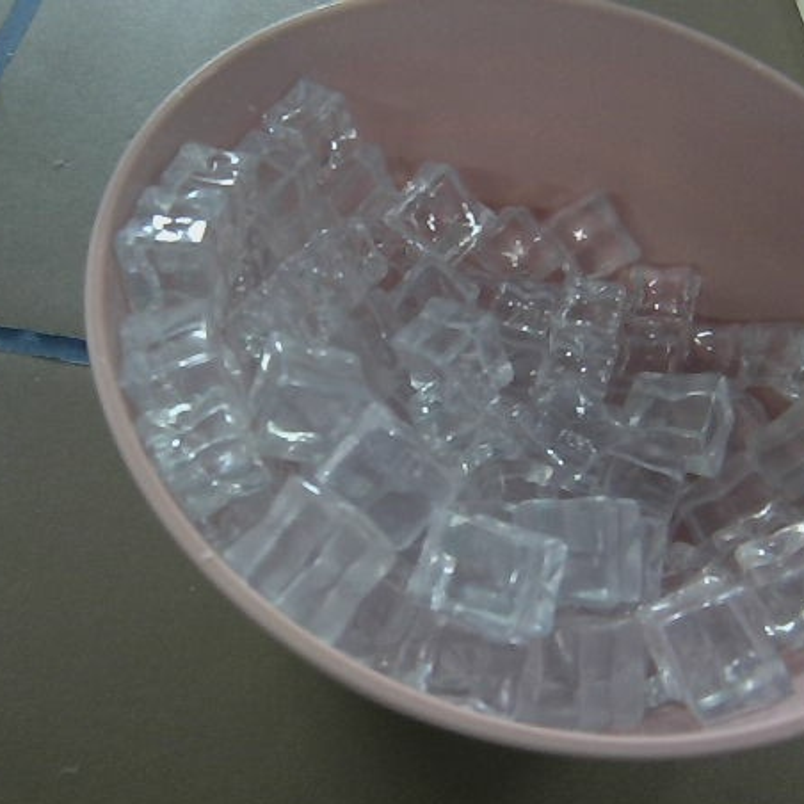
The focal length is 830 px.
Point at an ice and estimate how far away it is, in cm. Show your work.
Location: (490, 573)
Endpoints: (422, 554), (555, 599)
Size in the image = √((555 − 422)² + (599 − 554)²) = 140 px
Actual size ≈ 2.9 cm
Distance = focal length × actual size ÷ size in the image = 830 × 2.9 ÷ 140 = 17.2 cm
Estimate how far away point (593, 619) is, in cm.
17.8
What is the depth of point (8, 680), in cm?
22.3
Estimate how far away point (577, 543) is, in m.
0.185
